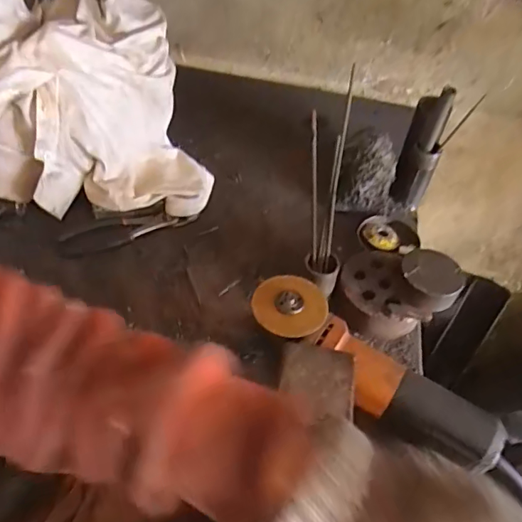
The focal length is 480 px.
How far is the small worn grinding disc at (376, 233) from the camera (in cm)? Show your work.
Endpoints: (367, 218), (390, 252)
Actual size: about 6.0 cm
Size in the image = sqrt((390 - 367)^2 + (252 - 218)^2) = 41 px
Distance from the camera = focal length * actual size / size in the image = 480 * 6.0 / 41 = 70.2 cm
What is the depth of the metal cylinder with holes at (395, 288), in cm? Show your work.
Endpoints: (339, 283), (466, 283)
Actual size: about 15.2 cm
Size in the image = 466 - 339 = 127 px
Distance from the camera = focal length * actual size / size in the image = 480 * 15.2 / 127 = 57.4 cm
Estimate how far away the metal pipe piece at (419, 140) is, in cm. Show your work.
Endpoints: (446, 86), (403, 208)
Actual size: about 19.0 cm
Size in the image = sqrt((446 - 403)^2 + (208 - 86)^2) = 129 px
Distance from the camera = focal length * actual size / size in the image = 480 * 19.0 / 129 = 70.7 cm
